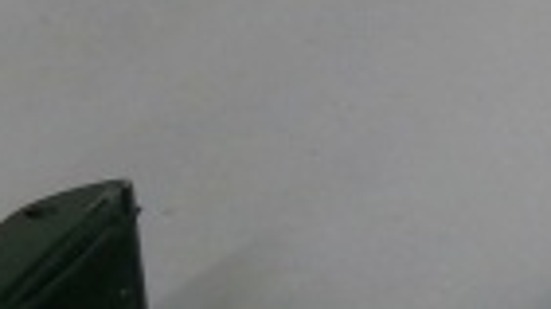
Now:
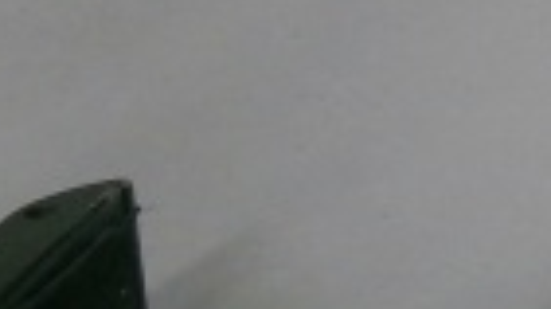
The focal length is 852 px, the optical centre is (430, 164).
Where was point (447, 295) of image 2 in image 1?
[456, 297]
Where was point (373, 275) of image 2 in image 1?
[384, 278]
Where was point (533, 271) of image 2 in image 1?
[540, 274]
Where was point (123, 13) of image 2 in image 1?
[139, 23]
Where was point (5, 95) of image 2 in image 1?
[26, 104]
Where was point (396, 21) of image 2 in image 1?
[405, 30]
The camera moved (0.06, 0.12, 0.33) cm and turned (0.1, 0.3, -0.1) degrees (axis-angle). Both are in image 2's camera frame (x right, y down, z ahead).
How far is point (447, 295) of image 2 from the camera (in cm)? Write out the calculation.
Match in image 1: (456, 297)
Lens distortion: small
With the camera's turn undone = (456, 297) rotated by (-0.1, -0.3, 0.1) degrees = (451, 299)
Shift in x = 451 − 447 = 4 px, too small to triangulate
Depth ≈ 11.5 cm
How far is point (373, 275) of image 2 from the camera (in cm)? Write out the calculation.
Match in image 1: (384, 278)
Lens distortion: small
With the camera's turn undone = (384, 278) rotated by (-0.1, -0.3, 0.1) degrees = (379, 279)
Shift in x = 379 − 373 = 6 px, too small to triangulate
Depth ≈ 11.5 cm
